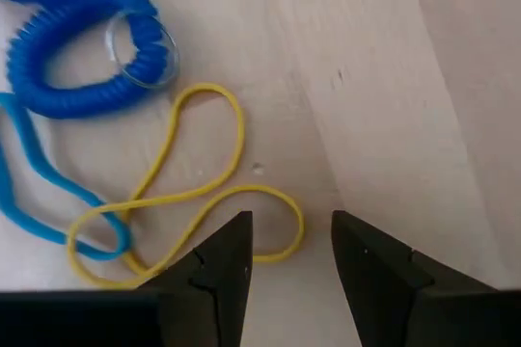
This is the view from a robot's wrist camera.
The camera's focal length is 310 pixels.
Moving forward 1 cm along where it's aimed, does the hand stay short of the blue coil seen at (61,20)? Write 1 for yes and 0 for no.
1
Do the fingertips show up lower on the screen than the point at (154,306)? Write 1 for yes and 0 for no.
0
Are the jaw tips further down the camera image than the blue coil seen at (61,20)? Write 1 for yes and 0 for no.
1
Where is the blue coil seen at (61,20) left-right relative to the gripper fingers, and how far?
left by 3.2 in
